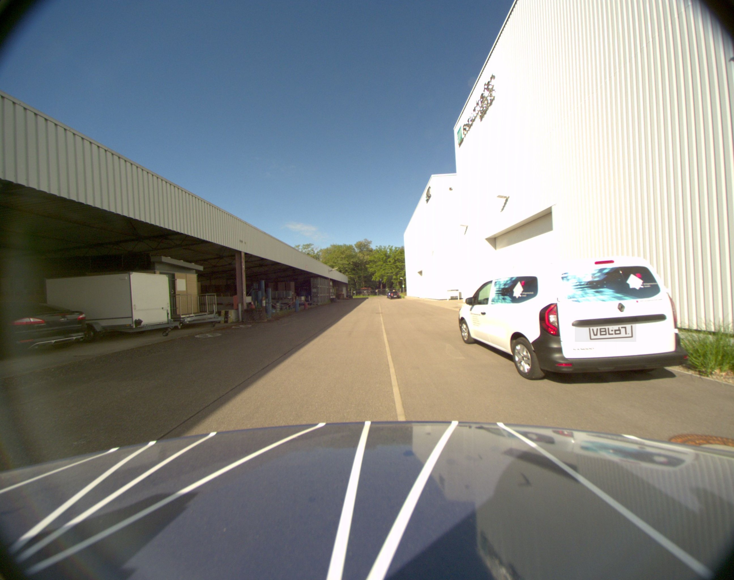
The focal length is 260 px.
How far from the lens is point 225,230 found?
12.5 metres

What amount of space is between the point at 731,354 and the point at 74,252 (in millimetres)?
25749

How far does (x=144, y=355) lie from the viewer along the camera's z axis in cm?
726

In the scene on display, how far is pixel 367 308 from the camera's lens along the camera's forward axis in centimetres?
2531

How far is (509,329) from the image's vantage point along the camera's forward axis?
426 centimetres

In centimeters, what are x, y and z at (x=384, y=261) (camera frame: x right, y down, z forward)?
(485, -963, 7990)

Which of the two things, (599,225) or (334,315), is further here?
(334,315)

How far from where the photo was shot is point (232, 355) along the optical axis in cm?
706

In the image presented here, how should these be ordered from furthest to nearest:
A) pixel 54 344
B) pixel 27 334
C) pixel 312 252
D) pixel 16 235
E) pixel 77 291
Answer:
pixel 312 252
pixel 16 235
pixel 77 291
pixel 54 344
pixel 27 334

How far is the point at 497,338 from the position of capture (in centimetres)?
470

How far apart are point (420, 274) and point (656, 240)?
123 ft

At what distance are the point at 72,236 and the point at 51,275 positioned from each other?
2056mm

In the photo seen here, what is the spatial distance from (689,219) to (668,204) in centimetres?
63

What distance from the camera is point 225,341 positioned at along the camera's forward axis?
9088 millimetres

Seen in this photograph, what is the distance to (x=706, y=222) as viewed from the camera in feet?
17.8

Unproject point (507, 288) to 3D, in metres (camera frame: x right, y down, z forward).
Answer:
(2.48, -0.09, 4.61)

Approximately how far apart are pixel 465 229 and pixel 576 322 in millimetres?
18040

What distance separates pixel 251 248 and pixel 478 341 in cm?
1370

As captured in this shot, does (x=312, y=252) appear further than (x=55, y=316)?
Yes

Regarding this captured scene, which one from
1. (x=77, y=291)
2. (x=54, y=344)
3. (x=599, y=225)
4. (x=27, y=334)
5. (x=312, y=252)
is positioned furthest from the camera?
(x=312, y=252)

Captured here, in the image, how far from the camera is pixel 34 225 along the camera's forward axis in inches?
433

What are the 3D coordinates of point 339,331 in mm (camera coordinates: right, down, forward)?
(-1201, 1638, 10841)

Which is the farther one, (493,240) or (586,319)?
(493,240)
